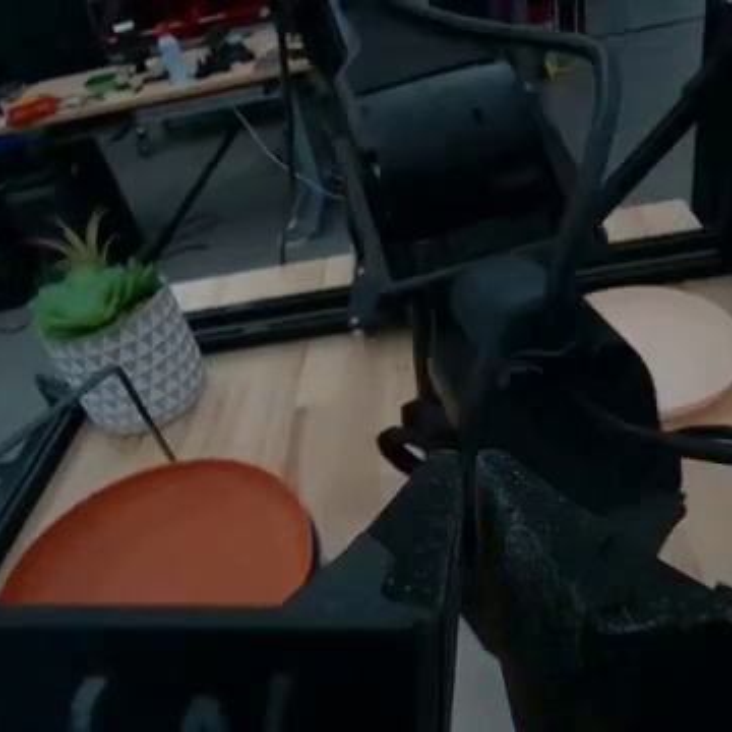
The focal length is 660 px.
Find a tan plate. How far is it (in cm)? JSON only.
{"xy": [686, 336], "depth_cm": 63.6}
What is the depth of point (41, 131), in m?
2.649
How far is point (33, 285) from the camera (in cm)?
289.2
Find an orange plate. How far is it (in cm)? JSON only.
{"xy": [194, 535], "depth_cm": 45.6}
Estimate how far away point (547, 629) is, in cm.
7.1
